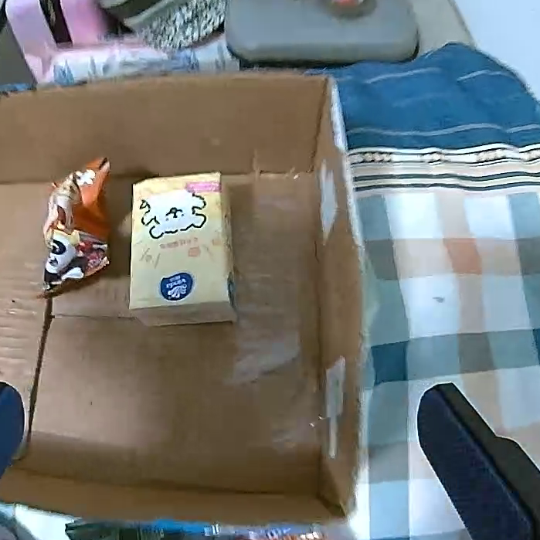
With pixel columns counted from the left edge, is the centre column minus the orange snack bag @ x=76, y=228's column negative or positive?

positive

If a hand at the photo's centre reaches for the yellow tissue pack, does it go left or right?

left

